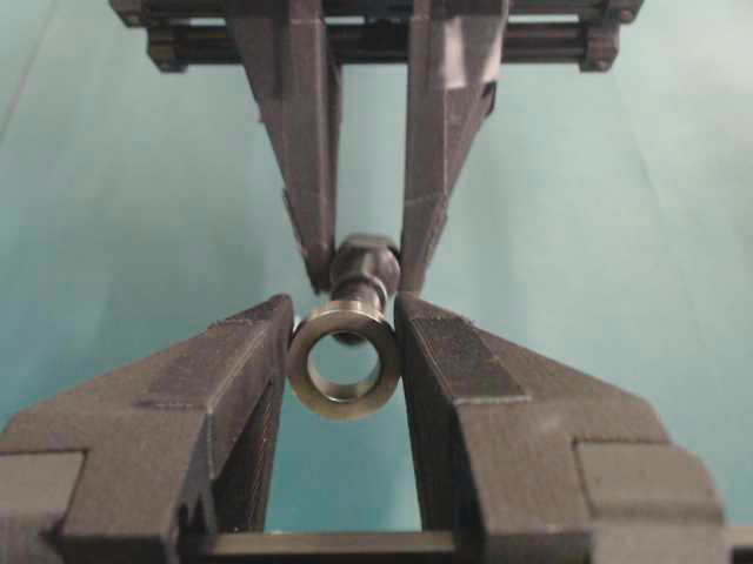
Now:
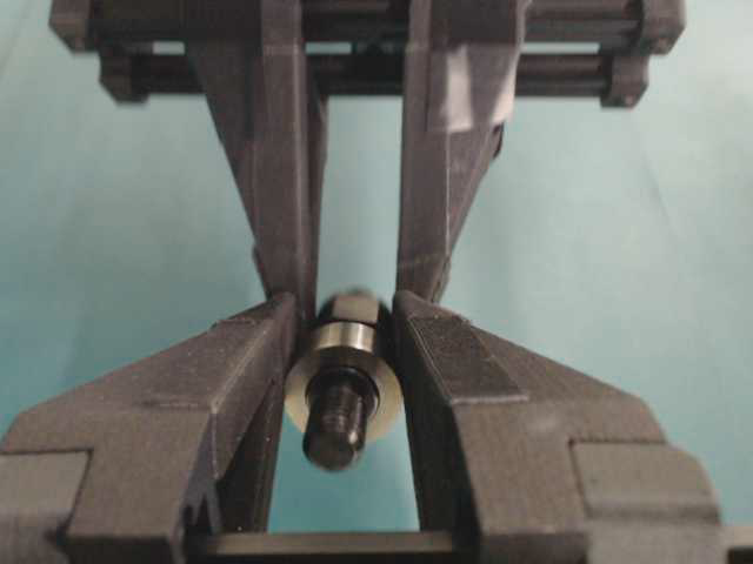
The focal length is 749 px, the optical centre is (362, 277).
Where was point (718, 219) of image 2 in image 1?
[700, 200]
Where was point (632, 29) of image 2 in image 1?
[600, 2]
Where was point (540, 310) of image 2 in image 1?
[535, 281]
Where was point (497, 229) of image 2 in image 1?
[494, 209]
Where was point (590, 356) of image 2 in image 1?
[580, 322]
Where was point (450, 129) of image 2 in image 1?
[447, 87]
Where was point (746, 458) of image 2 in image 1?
[725, 413]
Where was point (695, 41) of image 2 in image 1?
[680, 40]
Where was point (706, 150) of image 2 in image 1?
[689, 138]
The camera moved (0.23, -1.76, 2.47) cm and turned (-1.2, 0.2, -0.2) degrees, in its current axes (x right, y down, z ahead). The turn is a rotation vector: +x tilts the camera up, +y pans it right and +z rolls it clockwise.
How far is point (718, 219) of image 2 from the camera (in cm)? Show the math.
Same point in image 1: (700, 200)
Lens distortion: small
Without the rotation = (700, 200) rotated by (1.2, -0.2, 0.2) degrees = (698, 185)
Shift in y = 185 - 219 = -34 px
Pixels from centre = 185 - 277 = -92 px
Depth = (focal length * move down - pixels from centre * move ahead) / shift = (749 * (-1.76) - (-92) * 2.47) / (-34) = (-1318.24 - (-227.24)) / (-34) = -1091 / (-34) = 32.1 cm
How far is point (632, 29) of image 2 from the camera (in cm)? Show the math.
Same point in image 1: (600, 2)
Lens distortion: small
Without the rotation = (600, 2) rotated by (1.2, -0.2, 0.2) degrees = (600, -15)
Shift in y = -15 - 29 = -44 px
Pixels from centre = -15 - 277 = -292 px
Depth = (focal length * move down - pixels from centre * move ahead) / shift = (749 * (-1.76) - (-292) * 2.47) / (-44) = (-1318.24 - (-721.24)) / (-44) = -597 / (-44) = 13.6 cm
